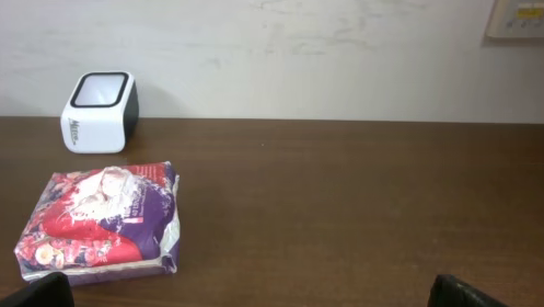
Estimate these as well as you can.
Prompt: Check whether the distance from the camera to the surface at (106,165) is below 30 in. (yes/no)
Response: Yes.

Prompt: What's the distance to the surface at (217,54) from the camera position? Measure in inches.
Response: About 23.0 in.

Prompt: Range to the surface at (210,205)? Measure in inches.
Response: About 16.0 in.

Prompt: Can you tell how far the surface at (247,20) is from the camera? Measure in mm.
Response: About 561 mm.

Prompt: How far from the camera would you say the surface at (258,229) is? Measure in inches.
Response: About 14.7 in.

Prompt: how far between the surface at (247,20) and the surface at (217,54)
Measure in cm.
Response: About 7.3 cm.

